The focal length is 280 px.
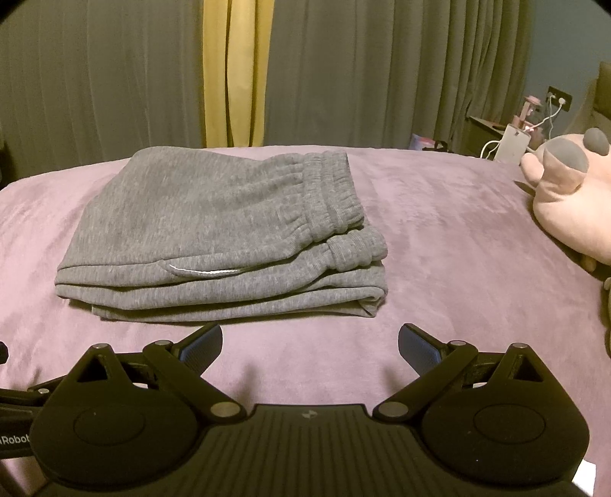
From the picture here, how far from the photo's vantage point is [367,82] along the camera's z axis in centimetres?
116.2

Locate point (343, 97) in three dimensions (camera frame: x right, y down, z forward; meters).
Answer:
(0.177, -0.792, 1.203)

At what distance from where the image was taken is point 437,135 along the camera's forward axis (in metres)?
1.34

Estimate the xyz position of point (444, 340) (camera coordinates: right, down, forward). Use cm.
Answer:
(15.0, 8.2, 28.0)

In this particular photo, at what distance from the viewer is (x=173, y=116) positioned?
106.2 cm

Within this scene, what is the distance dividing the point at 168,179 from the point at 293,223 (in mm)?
211

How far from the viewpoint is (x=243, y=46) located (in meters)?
0.98

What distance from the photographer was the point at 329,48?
1.05 metres

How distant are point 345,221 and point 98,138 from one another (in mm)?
1344

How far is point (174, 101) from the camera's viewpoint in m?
1.02

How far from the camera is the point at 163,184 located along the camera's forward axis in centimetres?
36.1

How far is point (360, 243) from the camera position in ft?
0.93

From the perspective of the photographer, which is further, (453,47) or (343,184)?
(453,47)

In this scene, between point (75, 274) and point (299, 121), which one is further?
point (299, 121)

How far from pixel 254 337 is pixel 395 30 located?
4.813ft

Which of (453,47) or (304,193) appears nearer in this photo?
(304,193)

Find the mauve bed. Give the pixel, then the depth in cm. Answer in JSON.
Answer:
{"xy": [439, 237], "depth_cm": 40.3}

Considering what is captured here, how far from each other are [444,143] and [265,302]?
3.552 ft
